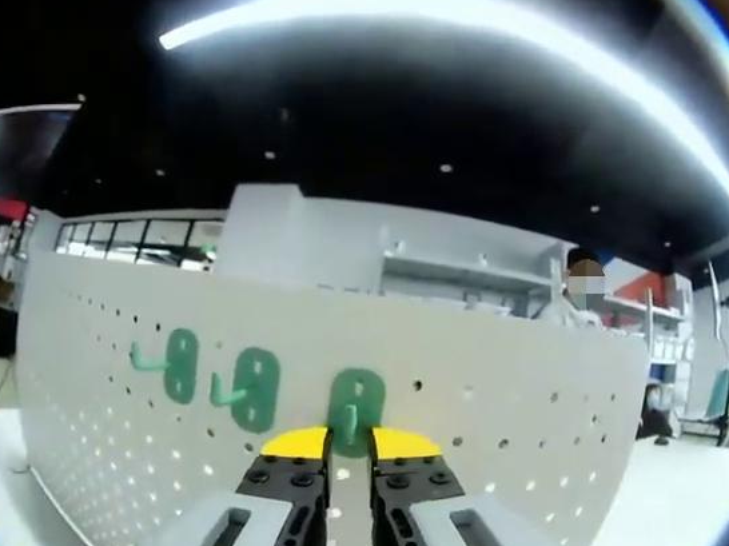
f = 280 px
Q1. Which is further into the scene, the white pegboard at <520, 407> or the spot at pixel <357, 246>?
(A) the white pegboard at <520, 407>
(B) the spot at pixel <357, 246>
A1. B

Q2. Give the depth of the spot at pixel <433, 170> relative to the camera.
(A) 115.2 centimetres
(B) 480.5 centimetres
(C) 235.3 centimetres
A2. C

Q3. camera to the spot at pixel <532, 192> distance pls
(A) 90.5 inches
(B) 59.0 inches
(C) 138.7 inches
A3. A

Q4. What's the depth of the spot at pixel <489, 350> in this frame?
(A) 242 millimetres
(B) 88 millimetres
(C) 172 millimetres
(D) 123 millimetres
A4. D

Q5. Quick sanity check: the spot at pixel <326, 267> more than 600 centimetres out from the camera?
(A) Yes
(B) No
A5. B

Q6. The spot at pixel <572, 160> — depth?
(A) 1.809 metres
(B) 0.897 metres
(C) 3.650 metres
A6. A

